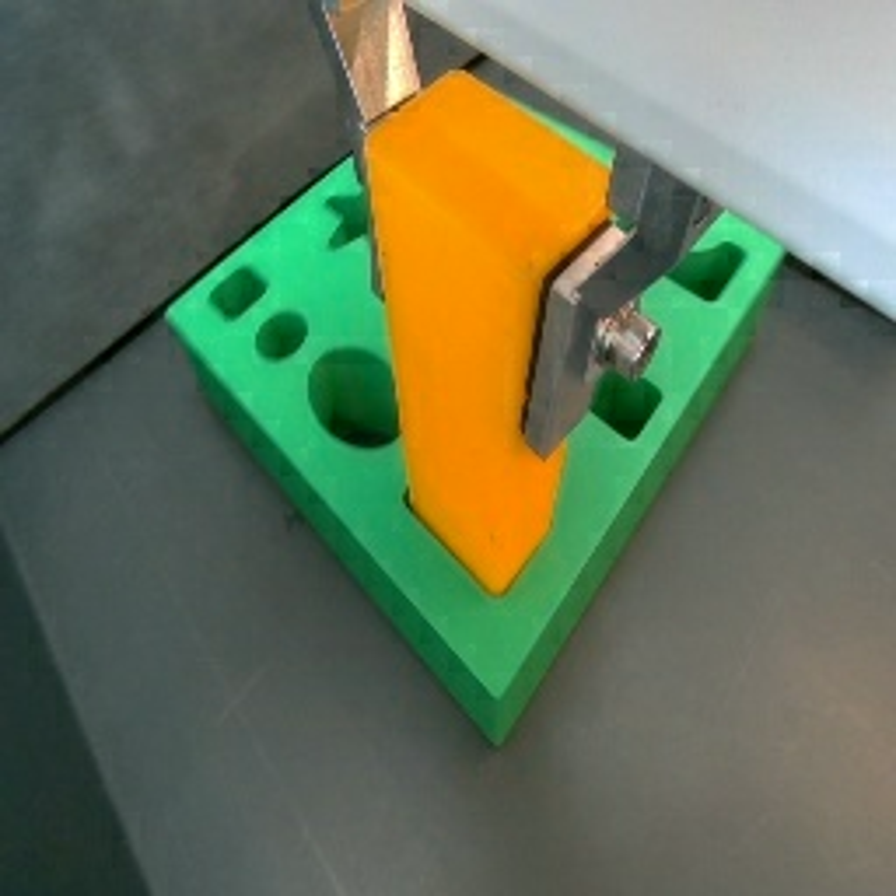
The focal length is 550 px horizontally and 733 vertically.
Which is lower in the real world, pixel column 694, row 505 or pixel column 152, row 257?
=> pixel column 694, row 505
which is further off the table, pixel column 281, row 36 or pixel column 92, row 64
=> pixel column 92, row 64
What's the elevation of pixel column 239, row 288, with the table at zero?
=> approximately 4.0 cm
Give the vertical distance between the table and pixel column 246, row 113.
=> approximately 4.6 cm
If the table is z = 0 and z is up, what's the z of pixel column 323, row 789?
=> approximately 0.0 cm
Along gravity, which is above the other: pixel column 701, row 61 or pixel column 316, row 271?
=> pixel column 701, row 61
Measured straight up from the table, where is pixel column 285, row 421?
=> approximately 4.9 cm
